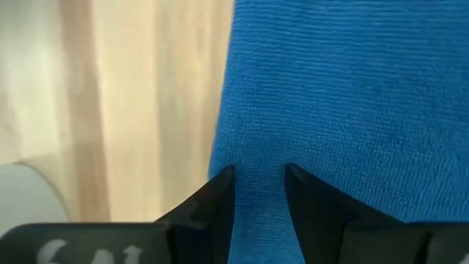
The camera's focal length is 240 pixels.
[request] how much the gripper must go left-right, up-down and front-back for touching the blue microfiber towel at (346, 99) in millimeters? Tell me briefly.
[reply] Looks like 36mm to the right, 35mm up and 2mm forward.
